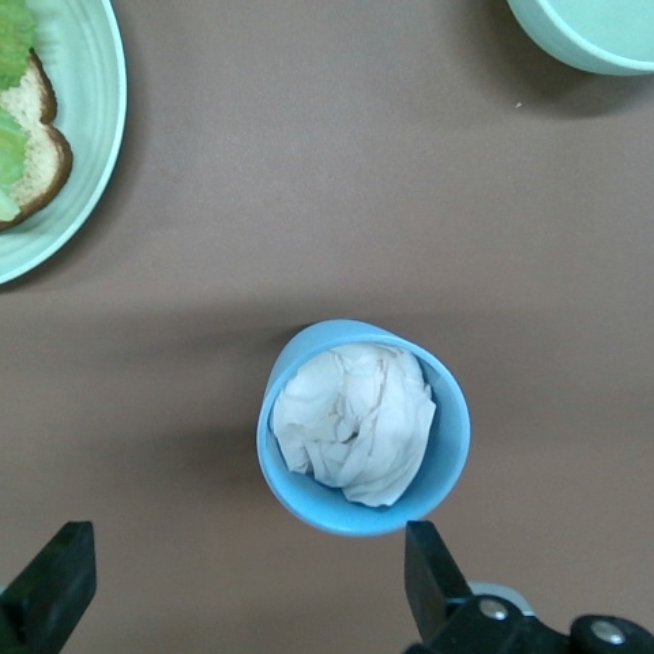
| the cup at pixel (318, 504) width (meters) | 0.080 |
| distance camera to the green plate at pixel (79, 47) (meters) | 0.256 |
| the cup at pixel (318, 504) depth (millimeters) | 214 |
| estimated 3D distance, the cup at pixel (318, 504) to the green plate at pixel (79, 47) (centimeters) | 24.2 |
